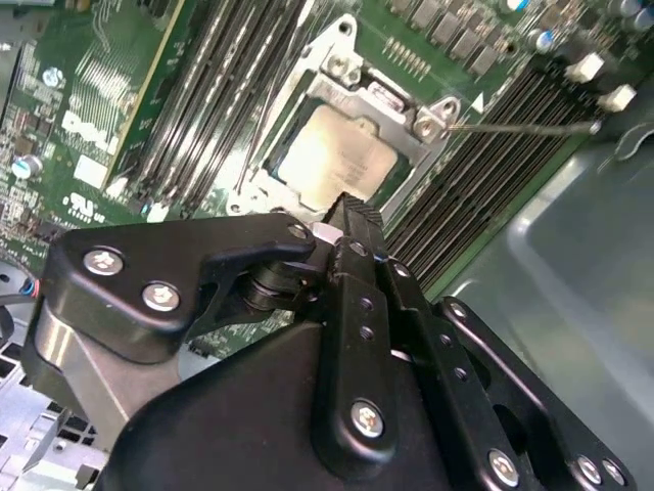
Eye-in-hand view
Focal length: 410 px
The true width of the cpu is forty-four millimetres.
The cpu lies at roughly one hundred eighty-three millimetres from the camera.
